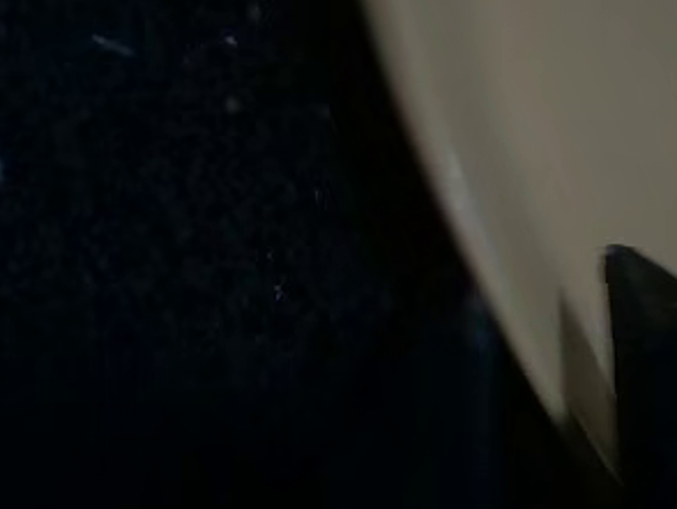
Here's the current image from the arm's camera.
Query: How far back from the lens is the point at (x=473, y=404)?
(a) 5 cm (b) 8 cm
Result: b
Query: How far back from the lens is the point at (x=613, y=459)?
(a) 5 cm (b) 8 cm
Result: b
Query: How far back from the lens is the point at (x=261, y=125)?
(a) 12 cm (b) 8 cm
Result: a
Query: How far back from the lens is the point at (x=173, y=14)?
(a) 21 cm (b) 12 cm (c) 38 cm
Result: b
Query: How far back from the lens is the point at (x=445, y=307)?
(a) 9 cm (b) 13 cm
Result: a
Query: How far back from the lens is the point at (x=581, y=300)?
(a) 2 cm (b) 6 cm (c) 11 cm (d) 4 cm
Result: c
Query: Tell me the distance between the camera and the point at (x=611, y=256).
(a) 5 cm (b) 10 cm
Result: b
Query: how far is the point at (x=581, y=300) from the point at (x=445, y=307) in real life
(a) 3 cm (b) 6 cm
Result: a
